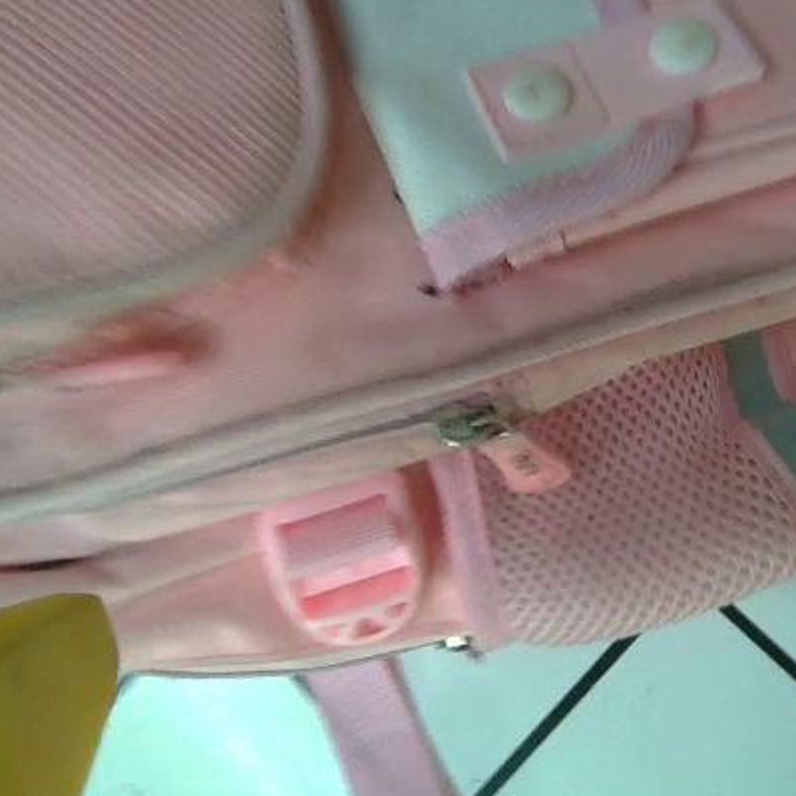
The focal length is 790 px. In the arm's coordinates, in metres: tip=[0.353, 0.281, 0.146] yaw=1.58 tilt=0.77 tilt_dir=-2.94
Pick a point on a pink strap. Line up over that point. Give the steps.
Pink strap: pixel (395, 771)
Going straight down, the gripper lands at: (552, 606)
Error right in the picture ~ -0.051 m
Error up in the picture ~ -0.047 m
Picture right, in the arm's axes = (cos(yaw), sin(yaw)) = (cos(1.58), sin(1.58)) = (-0.009, 1.000)
Picture up, in the arm's axes = (-sin(yaw), cos(yaw)) = (-1.000, -0.009)
Move = error right * picture right + error up * picture up = -0.051 * (-0.009, 1.000) + (-0.047) * (-1.000, -0.009) = (0.047, -0.051) m
Goal = tip + move = (0.353, 0.281) + (0.047, -0.051) = (0.400, 0.230) m
Length of the move = sqrt(0.047**2 + (-0.051)**2) = 0.069 m
Lined up already (within 0.02 m)? 0.069 >= 0.02, so no
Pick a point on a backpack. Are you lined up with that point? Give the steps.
Backpack: pixel (373, 259)
Going straight down, the gripper lands at: (552, 606)
Error right in the picture ~ -0.030 m
Error up in the picture ~ 0.068 m
Picture right, in the arm's axes = (cos(yaw), sin(yaw)) = (cos(1.58), sin(1.58)) = (-0.009, 1.000)
Picture up, in the arm's axes = (-sin(yaw), cos(yaw)) = (-1.000, -0.009)
Move = error right * picture right + error up * picture up = -0.030 * (-0.009, 1.000) + 0.068 * (-1.000, -0.009) = (-0.068, -0.031) m
Goal = tip + move = (0.353, 0.281) + (-0.068, -0.031) = (0.285, 0.250) m
Length of the move = sqrt((-0.068)**2 + (-0.031)**2) = 0.075 m
Lined up (within 0.02 m)? 0.075 >= 0.02, so no
